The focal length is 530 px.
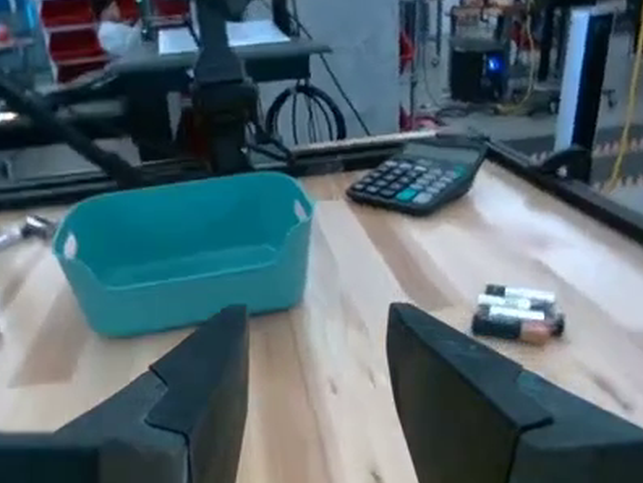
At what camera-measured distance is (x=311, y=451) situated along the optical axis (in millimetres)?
299

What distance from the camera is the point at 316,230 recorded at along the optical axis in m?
0.596

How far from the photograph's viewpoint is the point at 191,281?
38.7 cm

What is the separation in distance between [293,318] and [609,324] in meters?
0.232

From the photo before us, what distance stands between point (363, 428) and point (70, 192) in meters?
0.583

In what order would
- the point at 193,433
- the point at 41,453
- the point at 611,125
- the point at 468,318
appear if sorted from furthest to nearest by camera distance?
1. the point at 611,125
2. the point at 468,318
3. the point at 193,433
4. the point at 41,453

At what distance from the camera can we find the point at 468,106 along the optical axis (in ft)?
13.483

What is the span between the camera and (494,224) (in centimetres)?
58.3

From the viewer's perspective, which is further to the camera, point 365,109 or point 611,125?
point 611,125

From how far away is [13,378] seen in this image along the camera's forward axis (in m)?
0.363

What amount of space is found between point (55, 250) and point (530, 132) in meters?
3.693

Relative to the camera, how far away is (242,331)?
3.63 inches

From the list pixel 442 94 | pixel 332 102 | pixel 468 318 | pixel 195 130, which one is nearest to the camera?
pixel 468 318

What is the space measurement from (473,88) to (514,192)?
12.191 ft

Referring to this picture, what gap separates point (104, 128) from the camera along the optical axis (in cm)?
108.5

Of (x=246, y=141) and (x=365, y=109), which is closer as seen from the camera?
(x=246, y=141)

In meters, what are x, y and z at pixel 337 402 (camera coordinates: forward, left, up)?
(0.336, -0.009, -0.102)

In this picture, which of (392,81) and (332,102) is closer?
(332,102)

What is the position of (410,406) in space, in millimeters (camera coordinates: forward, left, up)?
(93, -15, -28)

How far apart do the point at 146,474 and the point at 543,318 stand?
1.266ft

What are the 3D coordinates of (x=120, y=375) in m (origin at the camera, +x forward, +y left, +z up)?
(0.365, 0.144, -0.096)

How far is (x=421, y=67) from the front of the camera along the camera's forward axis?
4.067 metres
